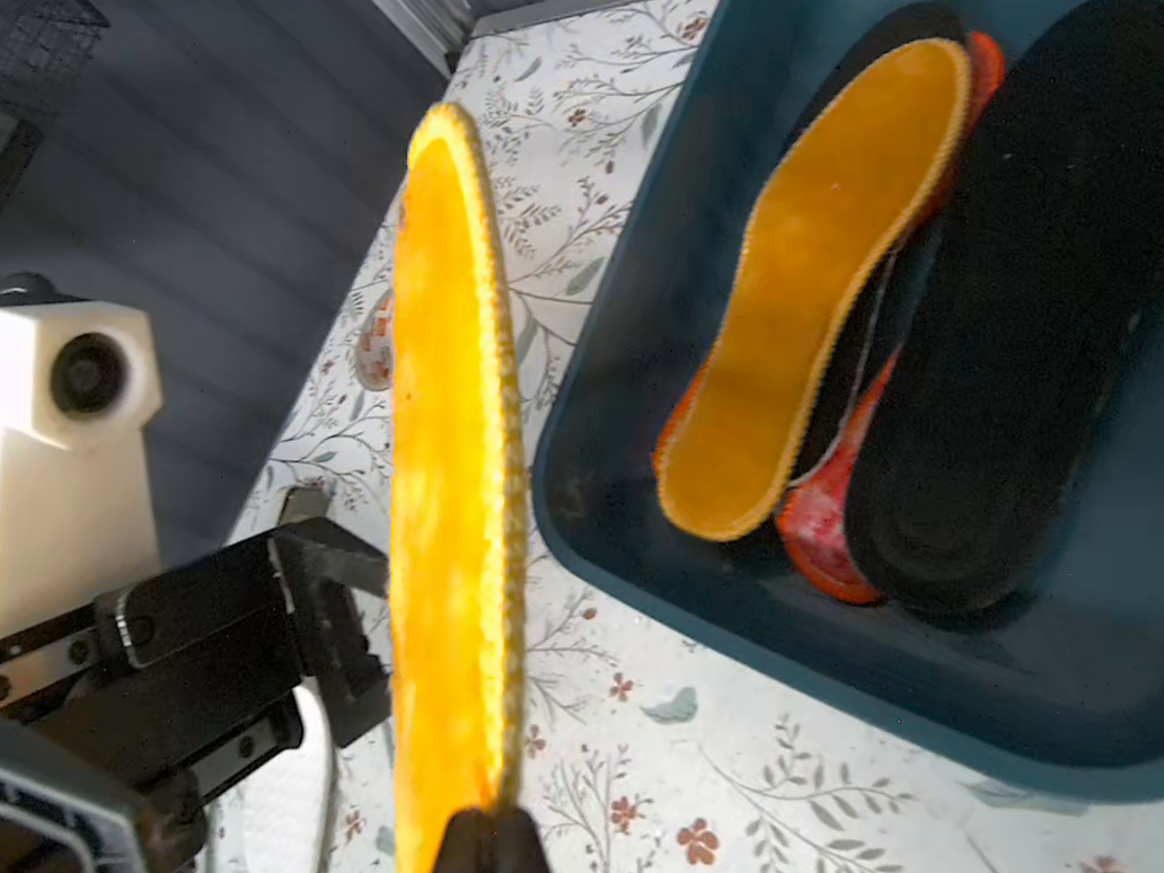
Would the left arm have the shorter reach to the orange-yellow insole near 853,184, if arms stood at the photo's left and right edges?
No
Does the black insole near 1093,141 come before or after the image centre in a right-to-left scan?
Before
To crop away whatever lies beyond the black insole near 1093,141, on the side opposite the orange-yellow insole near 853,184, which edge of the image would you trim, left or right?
Right
